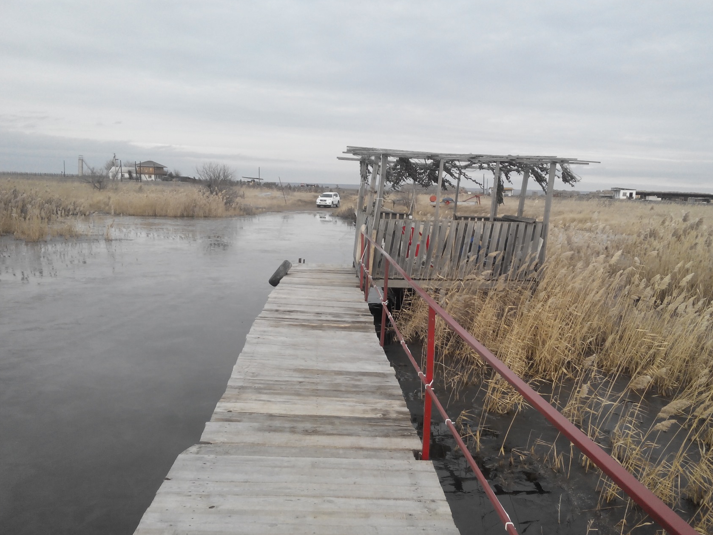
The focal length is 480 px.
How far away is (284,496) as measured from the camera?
2.80 meters

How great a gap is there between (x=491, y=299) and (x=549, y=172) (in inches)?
142

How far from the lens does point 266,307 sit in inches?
285

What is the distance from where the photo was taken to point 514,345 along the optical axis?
642 cm

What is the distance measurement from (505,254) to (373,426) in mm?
6742

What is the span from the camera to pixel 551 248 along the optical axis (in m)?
11.1

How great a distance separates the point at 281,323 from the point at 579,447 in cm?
522

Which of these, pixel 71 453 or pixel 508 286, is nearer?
pixel 71 453

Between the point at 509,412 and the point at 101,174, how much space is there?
38768 mm

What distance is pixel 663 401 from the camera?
6.09m

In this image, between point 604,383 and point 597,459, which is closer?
point 597,459

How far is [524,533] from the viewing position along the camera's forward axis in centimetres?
375

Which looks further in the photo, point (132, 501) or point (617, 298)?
point (617, 298)

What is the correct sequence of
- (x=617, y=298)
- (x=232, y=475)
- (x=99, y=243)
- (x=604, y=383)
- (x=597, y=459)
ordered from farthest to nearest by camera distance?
1. (x=99, y=243)
2. (x=617, y=298)
3. (x=604, y=383)
4. (x=232, y=475)
5. (x=597, y=459)

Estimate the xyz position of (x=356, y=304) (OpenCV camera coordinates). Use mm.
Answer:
(11, 596, 7638)

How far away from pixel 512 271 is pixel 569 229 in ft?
20.2

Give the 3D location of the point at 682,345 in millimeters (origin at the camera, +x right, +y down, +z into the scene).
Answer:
(4293, 1033, 6193)

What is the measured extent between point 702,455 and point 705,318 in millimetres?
2439

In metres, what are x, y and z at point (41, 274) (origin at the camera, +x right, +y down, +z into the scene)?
(-7.57, 0.16, 11.62)

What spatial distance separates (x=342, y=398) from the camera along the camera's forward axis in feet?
14.0

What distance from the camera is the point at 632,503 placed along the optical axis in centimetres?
410

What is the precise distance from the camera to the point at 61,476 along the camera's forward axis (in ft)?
14.4

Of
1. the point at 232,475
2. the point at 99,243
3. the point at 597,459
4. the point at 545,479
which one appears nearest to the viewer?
the point at 597,459
